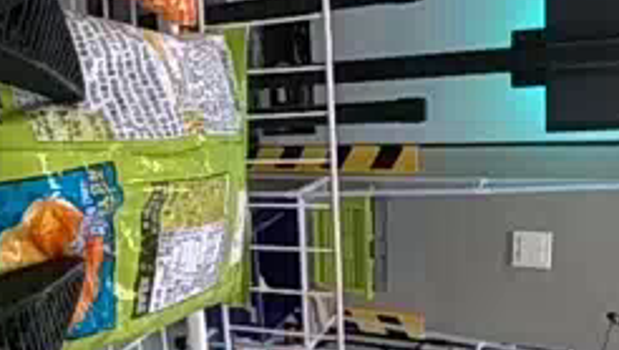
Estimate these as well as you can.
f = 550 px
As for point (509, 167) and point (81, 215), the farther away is point (509, 167).
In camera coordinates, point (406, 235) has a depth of 6.7 feet.
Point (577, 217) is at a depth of 6.0 feet.
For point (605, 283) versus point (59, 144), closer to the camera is point (59, 144).
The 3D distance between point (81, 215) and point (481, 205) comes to 6.2 feet.
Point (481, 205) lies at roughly 6.3 feet from the camera.
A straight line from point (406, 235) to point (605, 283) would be 2.1 feet long.
